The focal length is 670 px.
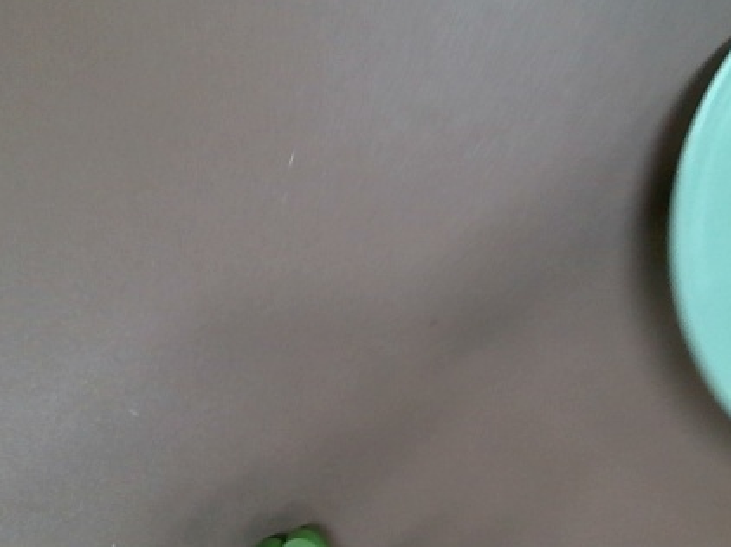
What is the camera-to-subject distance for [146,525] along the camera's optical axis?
0.268m

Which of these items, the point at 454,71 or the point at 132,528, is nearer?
the point at 454,71

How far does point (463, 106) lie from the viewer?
0.246 meters

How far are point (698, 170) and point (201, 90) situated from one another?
179 mm

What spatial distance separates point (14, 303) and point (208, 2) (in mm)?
134

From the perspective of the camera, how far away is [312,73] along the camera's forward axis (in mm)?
248

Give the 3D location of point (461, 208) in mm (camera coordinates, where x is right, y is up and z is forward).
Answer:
(36, 24, 249)

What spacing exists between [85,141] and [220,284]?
71 mm

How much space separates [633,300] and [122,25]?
211 mm

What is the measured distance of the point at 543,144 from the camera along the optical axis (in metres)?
0.245

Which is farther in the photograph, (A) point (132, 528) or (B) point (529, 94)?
(A) point (132, 528)

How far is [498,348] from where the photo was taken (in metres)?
0.253

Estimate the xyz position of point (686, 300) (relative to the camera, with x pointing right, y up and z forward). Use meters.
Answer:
(0.110, -0.009, 0.223)

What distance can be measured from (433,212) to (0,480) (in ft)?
0.664

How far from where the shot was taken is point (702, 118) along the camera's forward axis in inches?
8.52

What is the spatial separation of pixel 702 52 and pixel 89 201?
230mm

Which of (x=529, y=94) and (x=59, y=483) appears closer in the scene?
(x=529, y=94)

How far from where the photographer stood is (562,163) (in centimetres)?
24.5

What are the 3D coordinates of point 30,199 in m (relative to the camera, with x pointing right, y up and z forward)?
(-0.124, 0.027, 0.258)

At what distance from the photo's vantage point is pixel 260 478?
0.864ft

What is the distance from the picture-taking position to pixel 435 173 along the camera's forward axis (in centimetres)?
24.9
